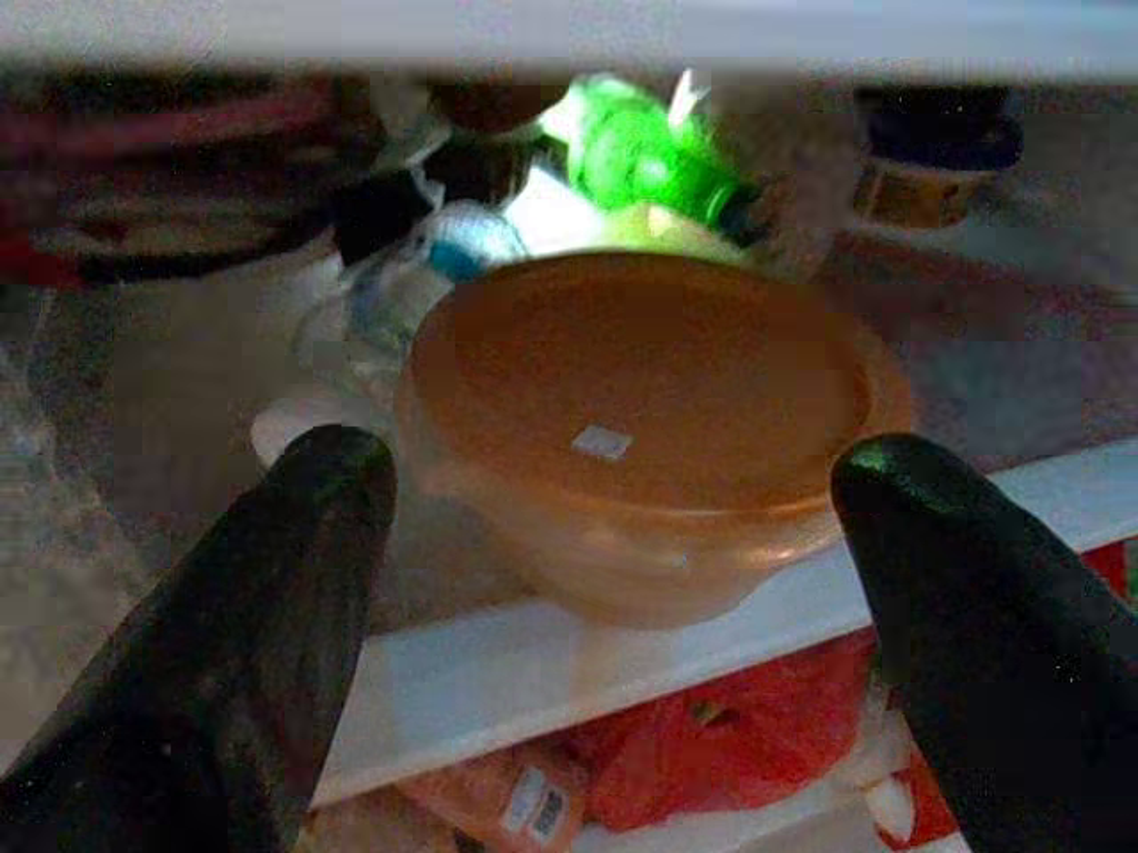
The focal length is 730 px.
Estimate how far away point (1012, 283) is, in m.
0.404
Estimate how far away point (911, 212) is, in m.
0.417
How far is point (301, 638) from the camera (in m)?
0.068
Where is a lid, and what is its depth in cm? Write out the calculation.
Position in the image: (658, 386)
Opposite edges: (411, 358), (909, 417)
Apparent span = sqrt((909 - 411)**2 + (417 - 358)**2) = 501 px
True span ~ 11.7 cm
Depth = focal length * true span / apparent span = 730 * 11.7 / 501 = 17.0 cm
